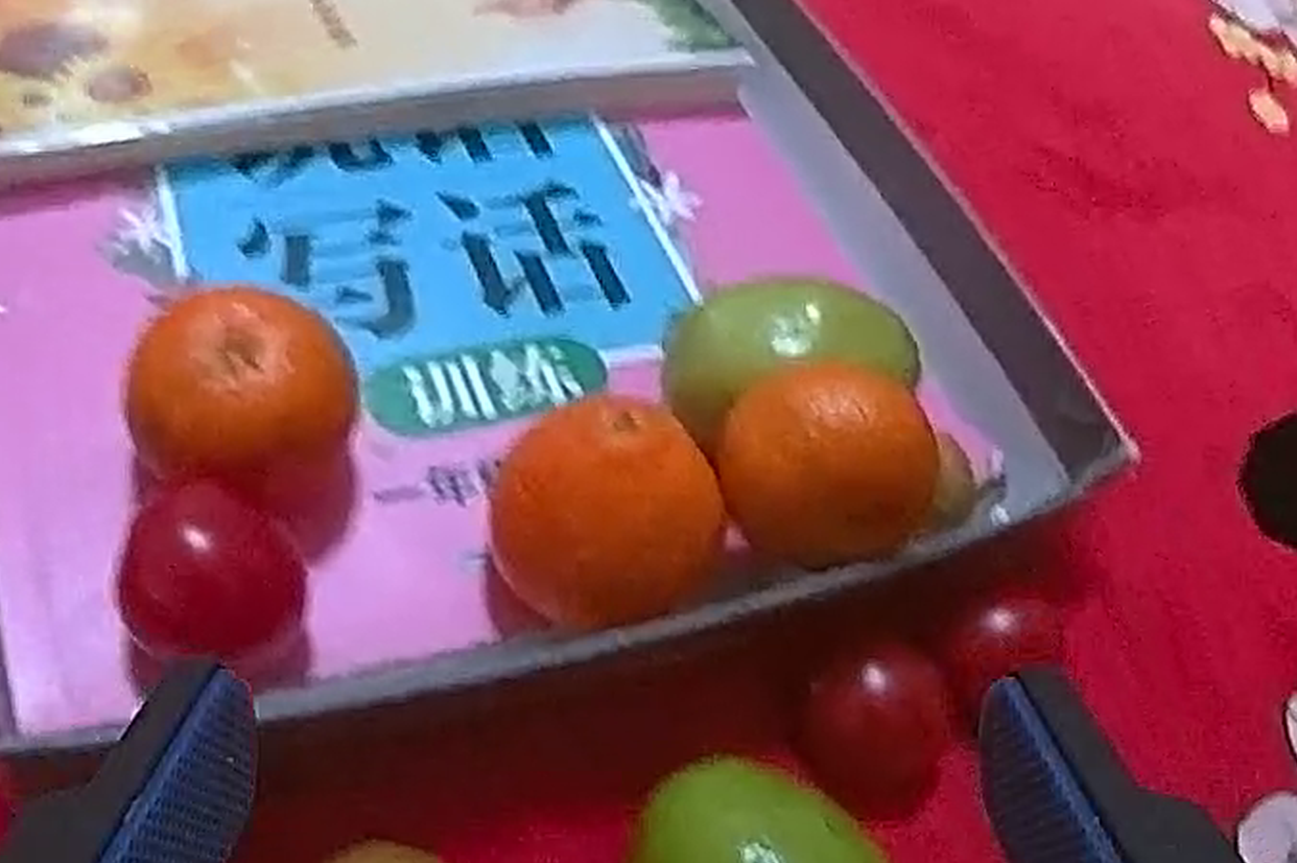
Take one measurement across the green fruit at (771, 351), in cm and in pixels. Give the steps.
Real size: about 4.9 cm
Edges: (663, 384), (896, 313)
Size in the image = sqrt((896 - 663)^2 + (384 - 313)^2) = 244 px
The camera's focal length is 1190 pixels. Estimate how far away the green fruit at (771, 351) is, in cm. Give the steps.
Distance from the camera = focal length * real size / size in the image = 1190 * 4.9 / 244 = 23.9 cm
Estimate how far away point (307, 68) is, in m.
0.276
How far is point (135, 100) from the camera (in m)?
0.252
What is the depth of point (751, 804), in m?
0.180
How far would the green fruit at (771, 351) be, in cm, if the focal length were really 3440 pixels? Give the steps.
Distance from the camera = focal length * real size / size in the image = 3440 * 4.9 / 244 = 69.1 cm
